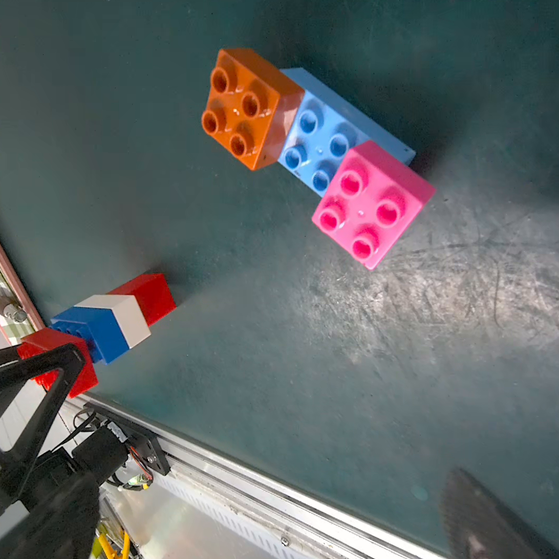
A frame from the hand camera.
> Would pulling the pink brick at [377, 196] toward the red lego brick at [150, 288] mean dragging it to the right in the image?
No.
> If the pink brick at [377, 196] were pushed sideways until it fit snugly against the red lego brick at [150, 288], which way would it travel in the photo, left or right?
Left.
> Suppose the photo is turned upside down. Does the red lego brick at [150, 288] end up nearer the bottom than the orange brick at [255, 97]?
No.
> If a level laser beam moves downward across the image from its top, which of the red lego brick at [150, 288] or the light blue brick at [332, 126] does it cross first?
The light blue brick.
